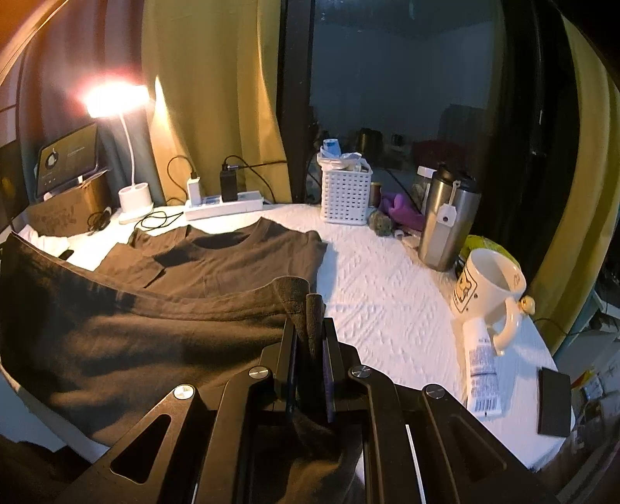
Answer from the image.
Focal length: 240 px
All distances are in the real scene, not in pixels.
est. distance the spot at pixel x=374, y=290 to the spot at pixel x=179, y=275: 29.9 centimetres
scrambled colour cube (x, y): no scrambled colour cube in view
the spot at pixel x=448, y=132 depth value: 56.0 centimetres
white tabletop pixel: x=388, y=291
